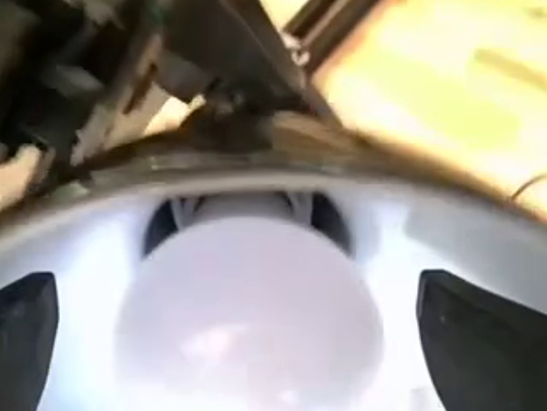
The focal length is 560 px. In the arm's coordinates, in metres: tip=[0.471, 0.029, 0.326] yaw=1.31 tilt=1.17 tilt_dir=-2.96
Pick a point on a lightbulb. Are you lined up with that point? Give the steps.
Lightbulb: at (247, 348)
Where the gripper would land if lowered vertically: (325, 338)
Offset right in the image: about -0.014 m
Offset up in the image: about -0.001 m
Image right, in the arm's axes = (cos(yaw), sin(yaw)) = (cos(1.31), sin(1.31)) = (0.258, 0.966)
Image up, in the arm's axes = (-sin(yaw), cos(yaw)) = (-0.966, 0.258)
Move = offset right * image right + offset up * image up = -0.014 * (0.258, 0.966) + (-0.001) * (-0.966, 0.258) = (-0.003, -0.014) m
Target = tip + move = (0.471, 0.029) + (-0.003, -0.014) = (0.468, 0.015) m
Length of the move = sqrt((-0.003)^2 + (-0.014)^2) = 0.014 m
Lined up (within 0.02 m)? 0.014 < 0.02, so yes
